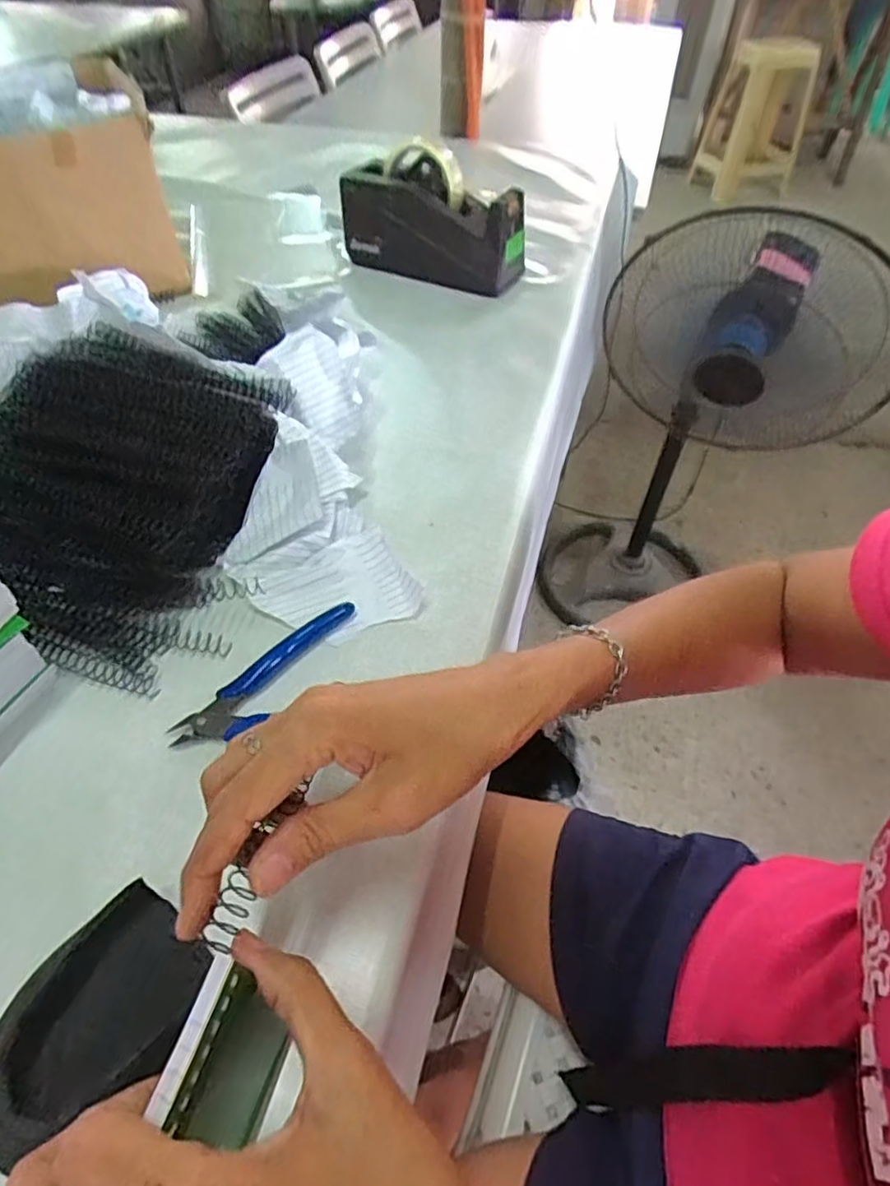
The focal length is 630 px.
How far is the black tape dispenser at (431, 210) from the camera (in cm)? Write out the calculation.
Opposite edges: (342, 219), (524, 219)
True size ≈ 20.0 cm
Apparent size = 524 - 342 = 182 px
Distance = focal length * true size / apparent size = 630 * 20.0 / 182 = 69.2 cm
